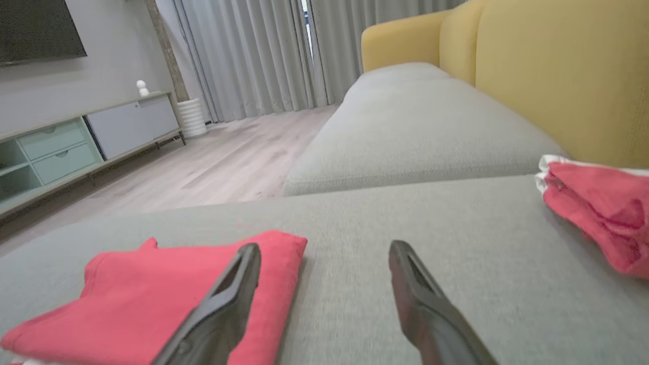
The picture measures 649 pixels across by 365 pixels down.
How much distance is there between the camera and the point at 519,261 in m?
0.245

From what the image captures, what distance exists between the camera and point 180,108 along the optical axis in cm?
322.0

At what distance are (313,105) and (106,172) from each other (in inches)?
86.89

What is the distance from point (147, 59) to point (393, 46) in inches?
91.99

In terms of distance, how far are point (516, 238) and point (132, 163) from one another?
3143 millimetres

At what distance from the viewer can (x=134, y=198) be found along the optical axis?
6.085ft

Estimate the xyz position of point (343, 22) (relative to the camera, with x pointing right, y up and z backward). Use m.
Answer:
(0.191, 1.603, -3.447)

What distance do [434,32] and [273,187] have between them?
1747mm

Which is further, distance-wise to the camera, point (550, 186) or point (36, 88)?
point (36, 88)

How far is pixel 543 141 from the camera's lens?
592 millimetres

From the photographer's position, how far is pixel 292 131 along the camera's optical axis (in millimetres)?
2783

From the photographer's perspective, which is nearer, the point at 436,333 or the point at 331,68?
the point at 436,333

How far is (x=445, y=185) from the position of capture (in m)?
0.420

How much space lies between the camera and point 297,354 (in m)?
0.197

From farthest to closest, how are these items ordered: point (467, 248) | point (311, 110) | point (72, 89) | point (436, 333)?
point (311, 110), point (72, 89), point (467, 248), point (436, 333)

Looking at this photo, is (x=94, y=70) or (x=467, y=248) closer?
(x=467, y=248)

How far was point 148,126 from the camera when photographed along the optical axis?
8.777 feet

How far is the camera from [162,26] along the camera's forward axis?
3.182m

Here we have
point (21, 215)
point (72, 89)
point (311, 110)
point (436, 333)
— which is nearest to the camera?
point (436, 333)

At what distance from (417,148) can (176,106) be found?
296.9 centimetres

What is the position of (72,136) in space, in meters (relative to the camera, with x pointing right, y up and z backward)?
(-1.602, 0.294, -2.029)

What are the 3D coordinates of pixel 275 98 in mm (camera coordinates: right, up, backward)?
(-571, 968, -3879)

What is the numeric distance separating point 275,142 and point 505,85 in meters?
1.777
